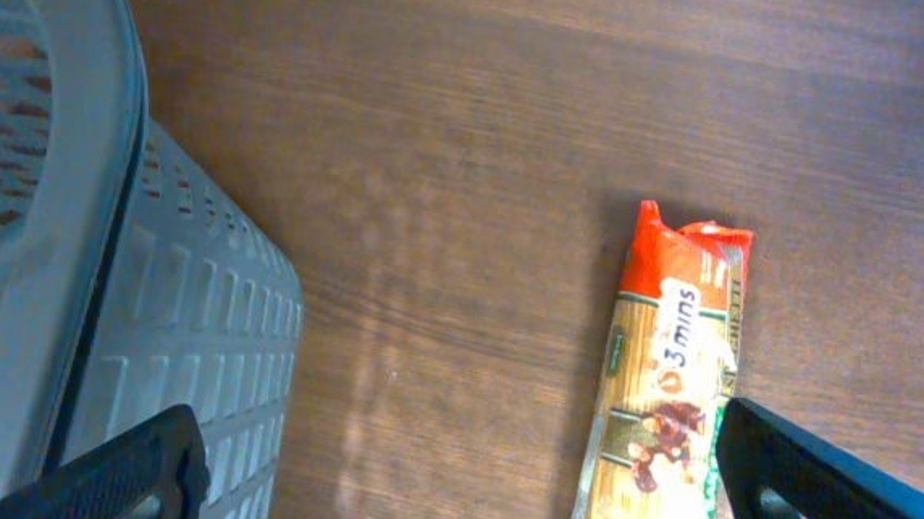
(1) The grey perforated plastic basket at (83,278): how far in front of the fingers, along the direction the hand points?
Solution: 3.0 centimetres
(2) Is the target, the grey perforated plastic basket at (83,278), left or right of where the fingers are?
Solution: left
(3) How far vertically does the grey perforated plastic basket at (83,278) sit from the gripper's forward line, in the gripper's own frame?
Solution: up 1.5 centimetres
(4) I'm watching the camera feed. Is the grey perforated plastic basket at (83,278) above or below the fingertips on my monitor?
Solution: above
